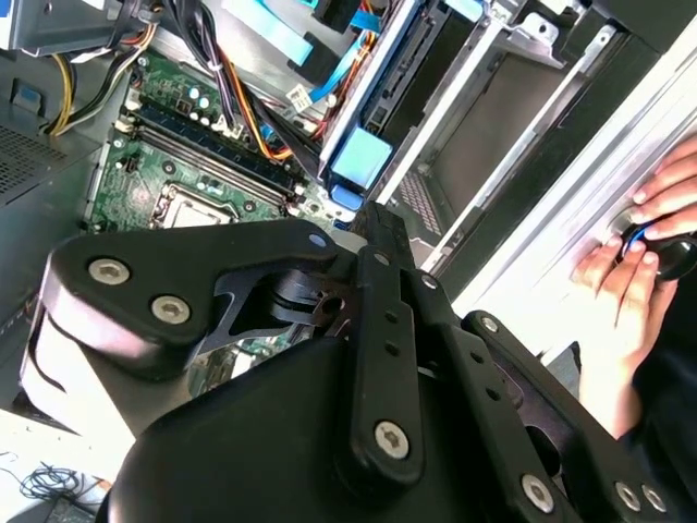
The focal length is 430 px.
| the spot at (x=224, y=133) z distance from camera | 336 mm |
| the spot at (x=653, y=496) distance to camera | 84 mm |
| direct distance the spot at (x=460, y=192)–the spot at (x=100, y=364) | 265 mm |
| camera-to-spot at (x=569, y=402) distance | 102 mm |
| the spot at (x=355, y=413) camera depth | 66 mm |
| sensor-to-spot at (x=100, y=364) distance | 68 mm |
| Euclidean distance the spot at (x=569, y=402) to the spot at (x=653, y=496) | 23 mm |
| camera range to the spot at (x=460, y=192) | 297 mm |
